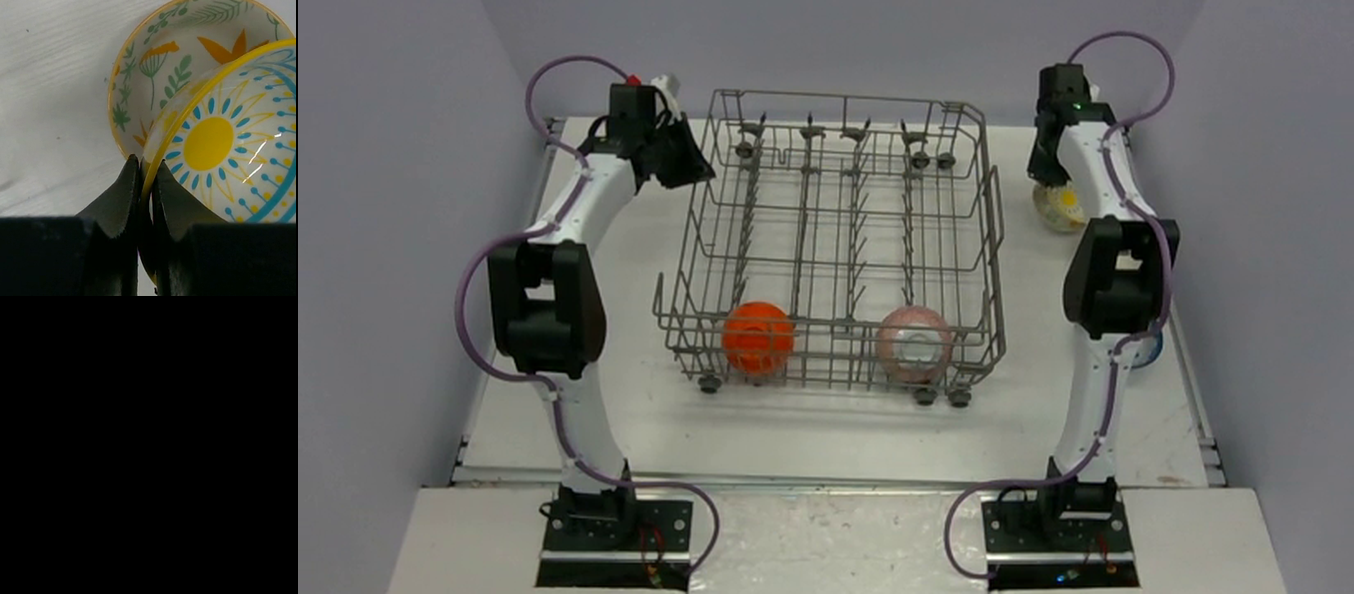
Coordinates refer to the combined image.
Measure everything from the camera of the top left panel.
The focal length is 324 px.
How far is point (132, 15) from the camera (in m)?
0.22
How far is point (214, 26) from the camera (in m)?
0.21
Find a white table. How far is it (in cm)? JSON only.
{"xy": [5, 13], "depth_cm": 21.0}
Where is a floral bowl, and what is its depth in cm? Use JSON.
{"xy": [161, 54], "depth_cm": 22.0}
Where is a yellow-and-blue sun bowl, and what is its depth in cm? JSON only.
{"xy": [267, 136], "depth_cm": 17.8}
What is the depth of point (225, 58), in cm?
23.0
